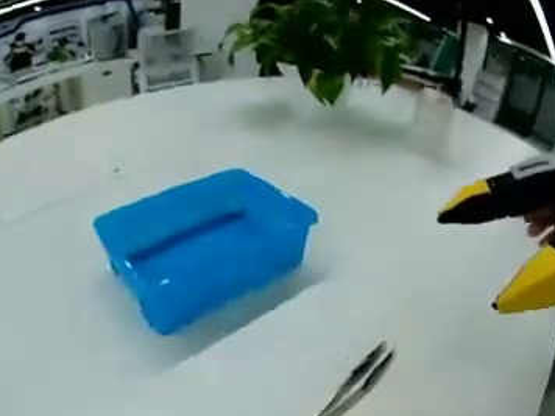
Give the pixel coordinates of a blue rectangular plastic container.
column 220, row 284

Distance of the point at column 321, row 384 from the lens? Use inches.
~8.0 in

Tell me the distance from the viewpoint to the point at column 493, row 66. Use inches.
~173.7 in

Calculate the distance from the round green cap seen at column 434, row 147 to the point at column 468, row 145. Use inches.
not in this picture

